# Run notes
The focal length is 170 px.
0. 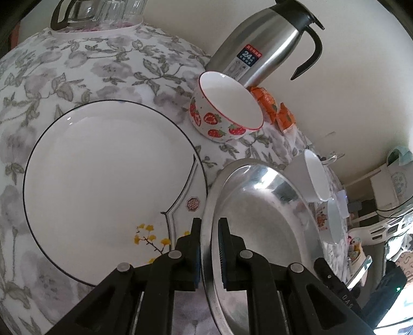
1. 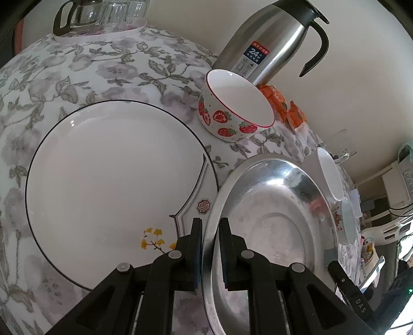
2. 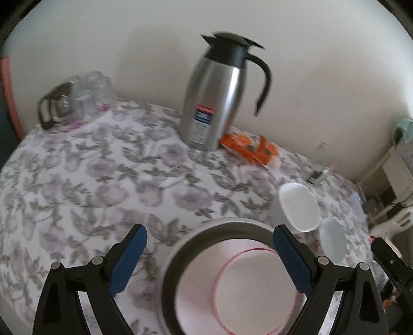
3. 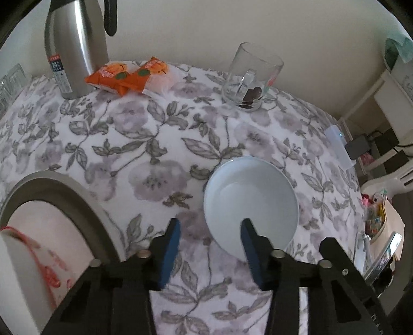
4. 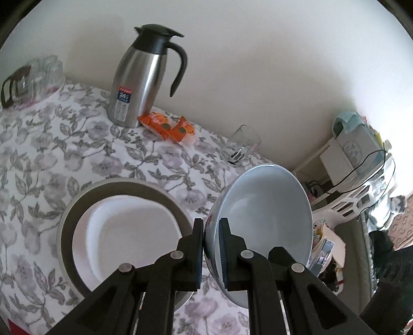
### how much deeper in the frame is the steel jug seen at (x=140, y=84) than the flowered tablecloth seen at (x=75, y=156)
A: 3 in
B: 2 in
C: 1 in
B

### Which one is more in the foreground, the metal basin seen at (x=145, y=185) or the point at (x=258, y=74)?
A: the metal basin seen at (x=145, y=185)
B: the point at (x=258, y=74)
A

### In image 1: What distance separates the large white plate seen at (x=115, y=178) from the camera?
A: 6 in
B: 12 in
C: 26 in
A

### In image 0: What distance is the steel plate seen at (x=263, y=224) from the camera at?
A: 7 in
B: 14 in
A

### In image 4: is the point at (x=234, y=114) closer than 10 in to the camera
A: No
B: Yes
A

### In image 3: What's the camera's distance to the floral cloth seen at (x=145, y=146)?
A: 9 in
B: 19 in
A

